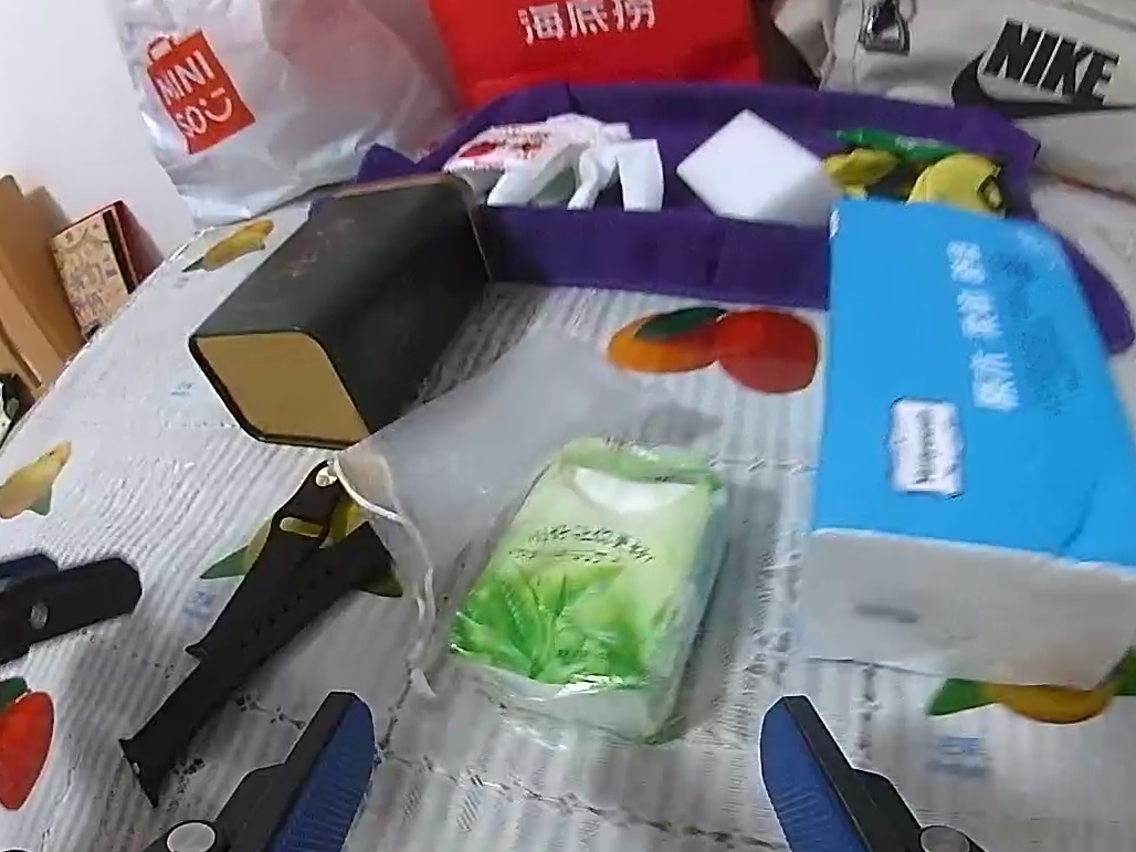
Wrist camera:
Tap the white sponge block located at (753, 172) on its side nearest the green sachet located at (581, 617). Does it scoot left or right as the camera sees it? right
Suppose someone exchanges the positions of the green sachet located at (581, 617) and the white sponge block located at (753, 172); where would the white sponge block located at (753, 172) sit relative to the green sachet located at (581, 617) in the photo, left or right? left
If an ultrasonic sensor beside the lens pinged both, which echo would return first: the green sachet located at (581, 617) or the white sponge block located at (753, 172)? the green sachet
